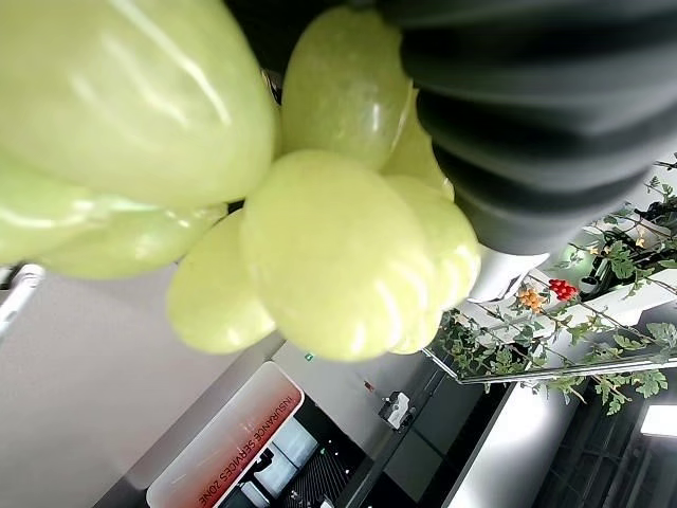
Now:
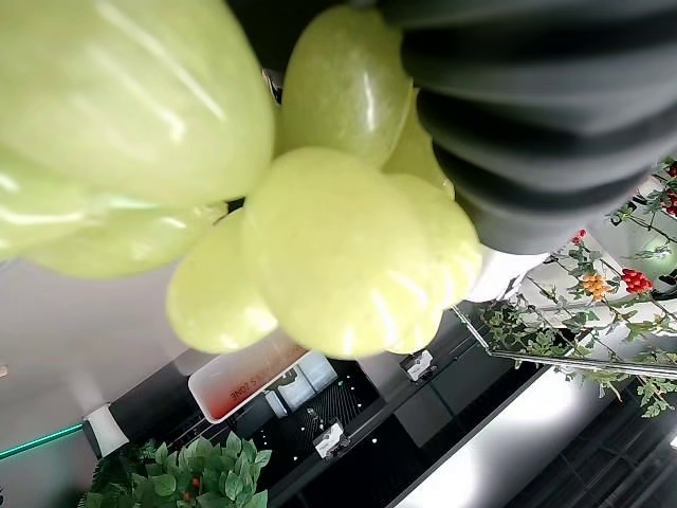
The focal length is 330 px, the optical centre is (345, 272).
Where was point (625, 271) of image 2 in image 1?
[551, 282]
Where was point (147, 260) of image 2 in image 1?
on the gripper
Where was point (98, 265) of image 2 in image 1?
on the gripper
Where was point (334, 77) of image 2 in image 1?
moved
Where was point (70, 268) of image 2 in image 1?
on the gripper
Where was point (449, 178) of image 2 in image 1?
on the gripper
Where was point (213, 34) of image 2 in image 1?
on the gripper
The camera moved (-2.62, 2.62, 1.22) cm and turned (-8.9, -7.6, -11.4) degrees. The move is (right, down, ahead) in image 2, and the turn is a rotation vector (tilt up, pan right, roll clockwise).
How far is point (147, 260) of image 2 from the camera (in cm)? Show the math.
Same point in image 1: it moves with the camera, so can't triangulate
Depth ≈ 6.6 cm
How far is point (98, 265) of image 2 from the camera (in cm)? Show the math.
Same point in image 1: it moves with the camera, so can't triangulate
Depth ≈ 6.3 cm
